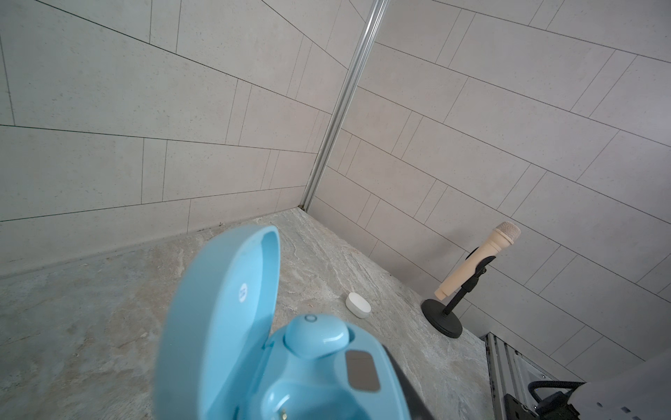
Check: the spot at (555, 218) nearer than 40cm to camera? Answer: No.
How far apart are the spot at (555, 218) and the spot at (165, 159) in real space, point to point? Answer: 90.8cm.
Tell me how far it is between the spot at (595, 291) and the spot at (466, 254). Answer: 28.2cm.
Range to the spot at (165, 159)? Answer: 44.8cm.
